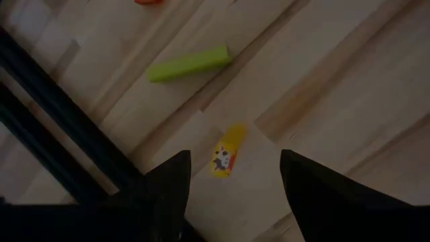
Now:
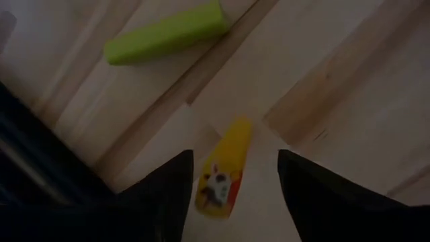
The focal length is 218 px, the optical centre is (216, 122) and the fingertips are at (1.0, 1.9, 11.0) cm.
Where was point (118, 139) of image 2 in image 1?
[149, 135]
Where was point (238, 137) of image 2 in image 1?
[236, 133]
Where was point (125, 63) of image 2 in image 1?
[160, 81]
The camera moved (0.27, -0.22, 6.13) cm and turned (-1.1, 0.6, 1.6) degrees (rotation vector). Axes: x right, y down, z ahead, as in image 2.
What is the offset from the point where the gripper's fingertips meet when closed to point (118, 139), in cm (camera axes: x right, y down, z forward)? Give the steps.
In image 1: (149, 135)
Lens distortion: small
Corrected for the turn = (149, 135) rotated by (1.1, -0.6, -1.6) degrees = (147, 133)
Shift in x = 147 - 118 = 29 px
Pixels from centre = 147 - 216 = -69 px
Depth = (focal length * move right - pixels from centre * move ahead) / shift = (218 * 0.27 - (-69) * 6.13) / 29 = (58.86 - (-422.97)) / 29 = 481.83 / 29 = 16.6 cm
Right of the camera = (x - centre x) * depth / focal length = (118 - 216) * 16.6 / 218 = -7.5 cm
Down from the camera = (y - centre y) * depth / focal length = (139 - 122) * 16.6 / 218 = 1.3 cm
Offset = (right, down, depth) - fingertips = (-7.5, 1.3, 16.6) - (1.0, 1.9, 11.0) = (-8.5, -0.6, 5.6) cm
Is that point where the fingertips would close? no
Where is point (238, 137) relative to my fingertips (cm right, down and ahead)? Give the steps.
In image 1: (236, 133)
Lens distortion: small
Corrected for the turn = (236, 133) rotated by (1.1, -0.6, -1.6) degrees = (234, 128)
Shift in y = 128 - 137 = -9 px, too small to triangulate
Depth by eye: about 11.0 cm
Right of the camera = (x - centre x) * depth / focal length = (238 - 216) * 11.0 / 218 = 1.1 cm
Down from the camera = (y - centre y) * depth / focal length = (137 - 122) * 11.0 / 218 = 0.8 cm
Offset = (right, down, depth) - fingertips = (1.1, 0.8, 11.0) - (1.0, 1.9, 11.0) = (0.1, -1.1, 0.0) cm
Is that point where the fingertips would close? maybe
